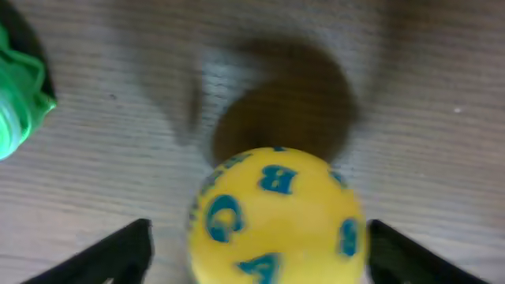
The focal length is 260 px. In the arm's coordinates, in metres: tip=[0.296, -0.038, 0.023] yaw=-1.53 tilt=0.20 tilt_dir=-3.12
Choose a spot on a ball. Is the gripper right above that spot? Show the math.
Ball: at (275, 213)
Where the gripper would land: (253, 165)
Offset right in the image: about 0.006 m
Offset up in the image: about 0.026 m (measured in the arm's xy plane; from this camera angle, the point appears below the landing spot)
Image right, in the arm's axes = (cos(yaw), sin(yaw)) = (cos(-1.53), sin(-1.53)) = (0.041, -0.999)
Image up, in the arm's axes = (-sin(yaw), cos(yaw)) = (0.999, 0.041)
Move = offset right * image right + offset up * image up = 0.006 * (0.041, -0.999) + 0.026 * (0.999, 0.041) = (0.026, -0.005) m
New position = tip + move = (0.296, -0.038) + (0.026, -0.005) = (0.322, -0.043) m
Length of the move = sqrt(0.026^2 + (-0.005)^2) = 0.026 m
Lined up (within 0.02 m)? 0.026 >= 0.02, so no
